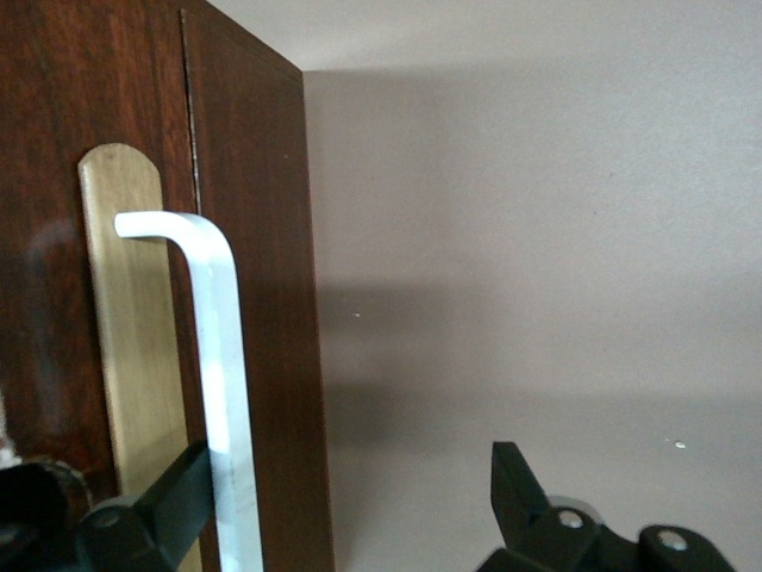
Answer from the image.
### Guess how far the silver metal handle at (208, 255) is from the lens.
13.0 cm

